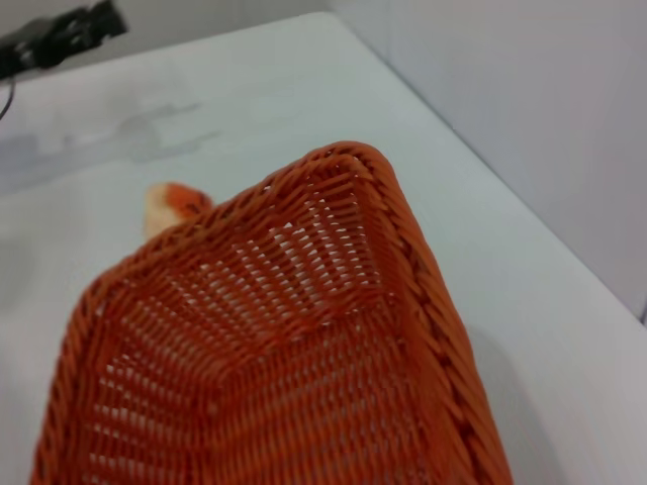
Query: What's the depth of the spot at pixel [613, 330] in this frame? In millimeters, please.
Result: 389mm
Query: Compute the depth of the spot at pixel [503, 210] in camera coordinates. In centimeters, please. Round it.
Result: 48cm
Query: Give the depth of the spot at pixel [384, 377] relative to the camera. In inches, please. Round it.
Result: 14in
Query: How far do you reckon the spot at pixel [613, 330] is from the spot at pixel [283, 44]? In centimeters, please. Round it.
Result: 49cm
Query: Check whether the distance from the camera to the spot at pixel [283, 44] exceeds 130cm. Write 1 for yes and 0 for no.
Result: 0
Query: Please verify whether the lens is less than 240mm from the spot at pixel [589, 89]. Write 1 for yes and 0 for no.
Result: 0
